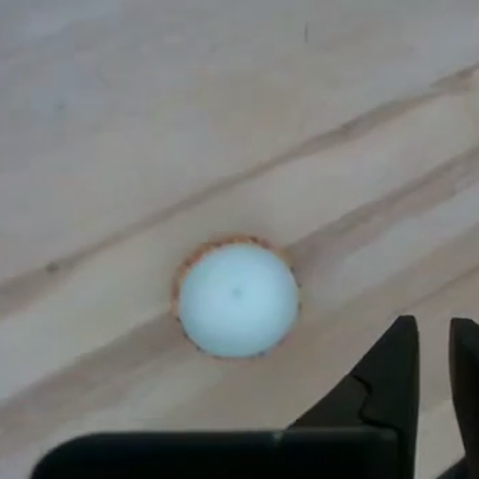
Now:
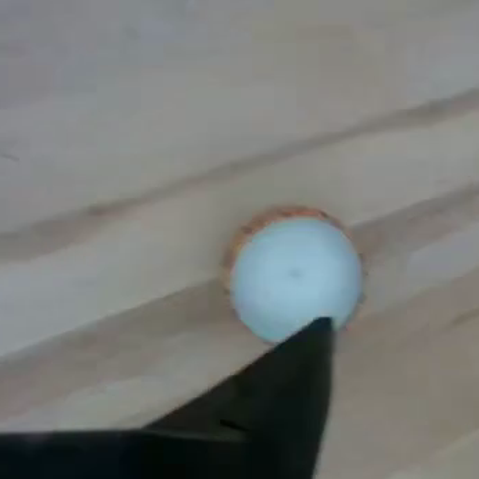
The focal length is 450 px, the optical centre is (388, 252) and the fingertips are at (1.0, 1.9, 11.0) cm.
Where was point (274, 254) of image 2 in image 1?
[213, 281]
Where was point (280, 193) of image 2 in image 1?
[215, 225]
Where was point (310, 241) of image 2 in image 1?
[243, 265]
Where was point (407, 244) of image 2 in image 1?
[340, 252]
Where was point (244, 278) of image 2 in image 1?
[190, 306]
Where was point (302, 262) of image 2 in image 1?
[238, 284]
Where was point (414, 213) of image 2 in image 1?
[343, 224]
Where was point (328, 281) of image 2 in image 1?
[264, 297]
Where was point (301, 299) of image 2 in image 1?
[242, 317]
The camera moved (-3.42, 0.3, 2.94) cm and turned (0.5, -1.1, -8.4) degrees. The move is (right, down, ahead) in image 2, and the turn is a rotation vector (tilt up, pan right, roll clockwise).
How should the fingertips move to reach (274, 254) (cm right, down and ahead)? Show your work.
Same point in image 1: (213, 281)
Lens distortion: small
With the camera's turn undone = (213, 281) rotated by (-0.5, 1.1, 8.4) degrees = (220, 260)
Shift in x = 220 - 274 = -54 px
Pixels from centre = 220 - 388 = -168 px
Depth = (focal length * move right - pixels from centre * move ahead) / shift = (450 * (-3.42) - (-168) * 2.94) / (-54) = (-1539 - (-493.92)) / (-54) = -1045.08 / (-54) = 19.4 cm
Right of the camera = (x - centre x) * depth / focal length = (274 - 388) * 19.4 / 450 = -4.9 cm
Down from the camera = (y - centre y) * depth / focal length = (254 - 252) * 19.4 / 450 = 0.1 cm
From the fingertips = (right, down, depth) - fingertips = (-4.9, 0.1, 19.4) - (1.0, 1.9, 11.0) = (-5.9, -1.8, 8.4) cm
Would the fingertips close on that exact spot? no
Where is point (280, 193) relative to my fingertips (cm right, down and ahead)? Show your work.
Same point in image 1: (215, 225)
Lens distortion: small
With the camera's turn undone = (215, 225) rotated by (-0.5, 1.1, 8.4) degrees = (230, 205)
Shift in x = 230 - 280 = -50 px
Pixels from centre = 230 - 388 = -158 px
Depth = (focal length * move right - pixels from centre * move ahead) / shift = (450 * (-3.42) - (-158) * 2.94) / (-50) = (-1539 - (-464.52)) / (-50) = -1074.48 / (-50) = 21.5 cm
Right of the camera = (x - centre x) * depth / focal length = (280 - 388) * 21.5 / 450 = -5.2 cm
Down from the camera = (y - centre y) * depth / focal length = (193 - 252) * 21.5 / 450 = -2.8 cm
From the fingertips = (right, down, depth) - fingertips = (-5.2, -2.8, 21.5) - (1.0, 1.9, 11.0) = (-6.2, -4.7, 10.5) cm
Would the fingertips close on that exact spot? no
